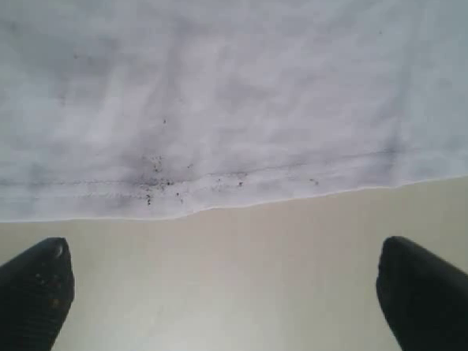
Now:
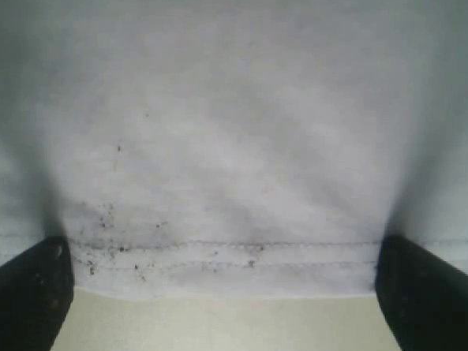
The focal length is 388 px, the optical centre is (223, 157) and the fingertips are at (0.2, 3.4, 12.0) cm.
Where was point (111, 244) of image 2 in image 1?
[161, 181]
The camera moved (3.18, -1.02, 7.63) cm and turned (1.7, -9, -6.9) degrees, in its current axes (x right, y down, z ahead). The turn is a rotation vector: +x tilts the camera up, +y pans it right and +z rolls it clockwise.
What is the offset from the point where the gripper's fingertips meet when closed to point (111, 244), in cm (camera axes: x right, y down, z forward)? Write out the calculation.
In image 1: (161, 181)
Lens distortion: small
Corrected for the turn = (161, 181) rotated by (-1.7, 9, 6.9) degrees = (219, 188)
Disparity in x = 219 - 111 = 108 px
Pixels from centre = 219 - 223 = -4 px
Depth = (focal length * move right - pixels from centre * move ahead) / disparity = (388 * 3.18 - (-4) * 7.63) / 108 = (1233.84 - (-30.52)) / 108 = 1264.36 / 108 = 11.7 cm
Right of the camera = (x - centre x) * depth / focal length = (111 - 223) * 11.7 / 388 = -3.4 cm
Down from the camera = (y - centre y) * depth / focal length = (244 - 157) * 11.7 / 388 = 2.6 cm
From the fingertips = (right, down, depth) - fingertips = (-3.4, 2.6, 11.7) - (0.2, 3.4, 12.0) = (-3.6, -0.8, -0.3) cm
Is that point where the fingertips would close? maybe
